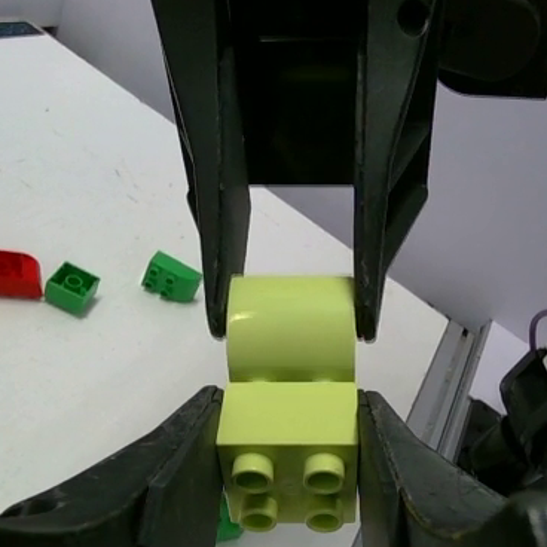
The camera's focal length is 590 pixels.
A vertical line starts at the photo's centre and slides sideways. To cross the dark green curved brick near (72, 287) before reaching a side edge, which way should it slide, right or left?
Left.
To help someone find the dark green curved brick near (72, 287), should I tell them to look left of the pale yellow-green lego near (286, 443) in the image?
Yes.
